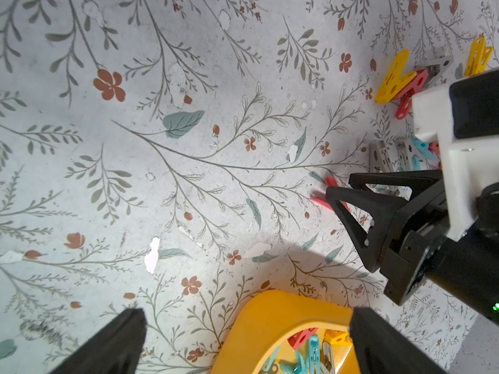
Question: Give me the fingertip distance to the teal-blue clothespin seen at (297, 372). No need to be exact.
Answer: 25cm

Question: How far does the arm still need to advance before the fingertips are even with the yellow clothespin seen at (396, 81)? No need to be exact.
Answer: 20cm

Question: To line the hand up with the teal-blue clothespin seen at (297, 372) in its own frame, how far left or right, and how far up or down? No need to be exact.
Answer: right by 6cm / down by 23cm

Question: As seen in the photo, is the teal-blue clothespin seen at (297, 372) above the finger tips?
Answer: no

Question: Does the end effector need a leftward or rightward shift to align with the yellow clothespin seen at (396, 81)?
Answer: right

